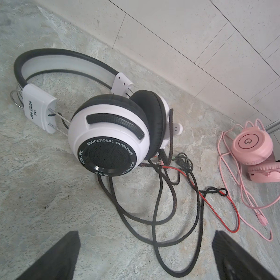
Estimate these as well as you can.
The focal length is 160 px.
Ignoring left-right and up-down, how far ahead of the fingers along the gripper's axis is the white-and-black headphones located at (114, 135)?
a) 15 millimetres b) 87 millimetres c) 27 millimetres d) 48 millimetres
b)
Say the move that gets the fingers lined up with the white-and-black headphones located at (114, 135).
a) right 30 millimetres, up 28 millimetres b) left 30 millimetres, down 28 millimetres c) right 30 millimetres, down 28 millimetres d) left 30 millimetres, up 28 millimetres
d)
